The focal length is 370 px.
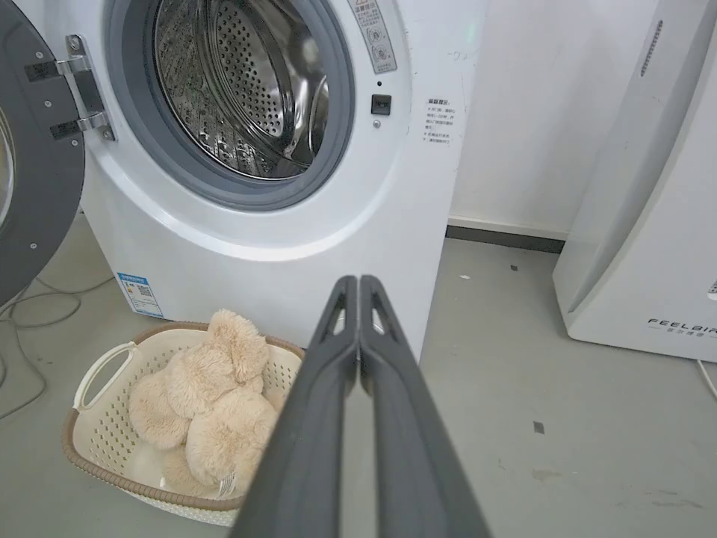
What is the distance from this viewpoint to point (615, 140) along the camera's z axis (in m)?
0.649

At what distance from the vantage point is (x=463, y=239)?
3.504 feet

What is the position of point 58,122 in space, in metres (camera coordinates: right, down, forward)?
(-0.393, -0.193, 0.458)

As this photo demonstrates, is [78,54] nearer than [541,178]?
Yes

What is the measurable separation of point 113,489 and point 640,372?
36.96 inches

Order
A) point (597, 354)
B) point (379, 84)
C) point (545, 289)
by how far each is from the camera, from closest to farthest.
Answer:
1. point (379, 84)
2. point (597, 354)
3. point (545, 289)

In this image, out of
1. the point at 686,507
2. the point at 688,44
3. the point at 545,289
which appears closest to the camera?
the point at 688,44

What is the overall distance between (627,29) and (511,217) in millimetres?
457

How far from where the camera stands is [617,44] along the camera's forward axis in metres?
0.720

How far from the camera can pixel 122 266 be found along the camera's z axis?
681 mm

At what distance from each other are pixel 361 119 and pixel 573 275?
0.592 metres

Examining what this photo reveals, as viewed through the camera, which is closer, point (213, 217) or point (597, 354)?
point (213, 217)

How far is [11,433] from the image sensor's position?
583mm

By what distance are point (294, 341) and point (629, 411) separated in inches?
24.33

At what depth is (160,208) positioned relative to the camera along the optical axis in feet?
1.932

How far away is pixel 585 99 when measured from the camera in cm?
78.8

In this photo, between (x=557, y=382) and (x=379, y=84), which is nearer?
(x=379, y=84)

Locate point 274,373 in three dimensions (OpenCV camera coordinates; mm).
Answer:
(-132, 163, 571)

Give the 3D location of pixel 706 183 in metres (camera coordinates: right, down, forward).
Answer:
(0.489, -0.120, 0.505)

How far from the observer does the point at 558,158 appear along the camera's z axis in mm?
873

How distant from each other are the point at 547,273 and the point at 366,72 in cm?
77.0

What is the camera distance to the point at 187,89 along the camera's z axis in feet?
1.993

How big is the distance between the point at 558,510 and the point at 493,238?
26.76 inches
